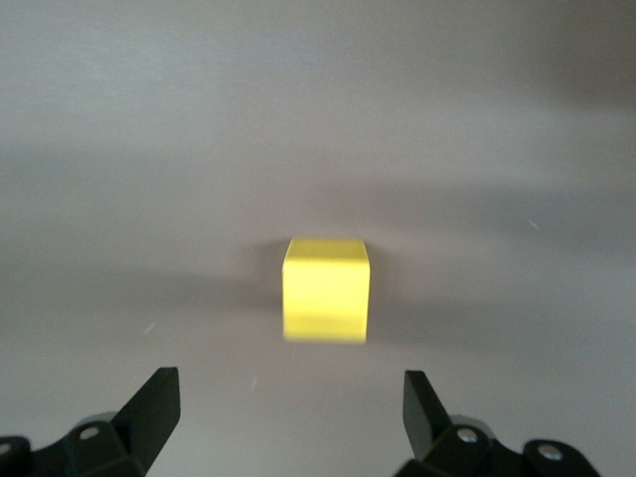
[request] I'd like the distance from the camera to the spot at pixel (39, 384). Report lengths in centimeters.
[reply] ~30.0 centimetres
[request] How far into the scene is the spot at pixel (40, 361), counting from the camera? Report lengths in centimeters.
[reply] ~29.4 centimetres
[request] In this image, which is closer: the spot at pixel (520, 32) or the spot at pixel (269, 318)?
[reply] the spot at pixel (520, 32)
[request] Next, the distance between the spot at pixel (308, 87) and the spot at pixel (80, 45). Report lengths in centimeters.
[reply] ~14.1 centimetres
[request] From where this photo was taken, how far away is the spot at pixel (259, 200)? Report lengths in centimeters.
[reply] ~25.7 centimetres
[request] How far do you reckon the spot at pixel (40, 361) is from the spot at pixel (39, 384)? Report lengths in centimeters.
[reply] ~2.1 centimetres
